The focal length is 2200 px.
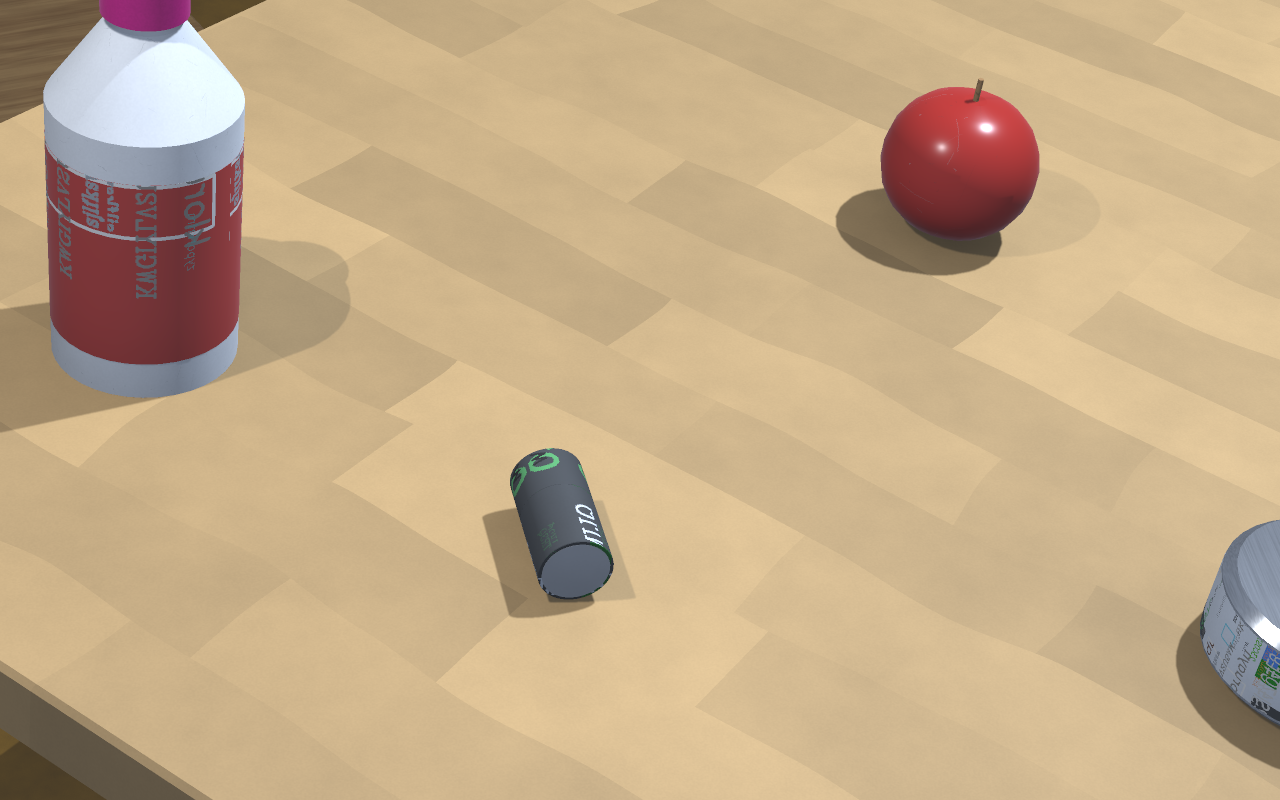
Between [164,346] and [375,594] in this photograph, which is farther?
[164,346]

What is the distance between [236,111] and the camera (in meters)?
0.759

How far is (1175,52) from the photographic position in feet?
3.737

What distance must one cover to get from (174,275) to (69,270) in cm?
3.8

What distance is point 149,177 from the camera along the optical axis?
74.3cm

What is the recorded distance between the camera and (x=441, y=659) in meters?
0.712

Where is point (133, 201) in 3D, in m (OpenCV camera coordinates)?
(-0.172, -0.067, 0.748)

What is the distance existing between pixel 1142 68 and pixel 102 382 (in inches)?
22.71

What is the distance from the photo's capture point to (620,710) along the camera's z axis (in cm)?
70.4

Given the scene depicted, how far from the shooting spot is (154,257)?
0.763 meters

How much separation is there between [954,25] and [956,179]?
0.234 meters

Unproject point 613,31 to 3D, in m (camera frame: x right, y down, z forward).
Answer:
(-0.013, -0.180, 1.074)

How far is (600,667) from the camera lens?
71.9 centimetres

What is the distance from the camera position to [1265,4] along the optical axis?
1.202m

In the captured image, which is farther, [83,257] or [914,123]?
[914,123]

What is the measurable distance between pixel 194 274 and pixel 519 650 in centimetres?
18.1

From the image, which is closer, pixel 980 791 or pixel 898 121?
pixel 980 791
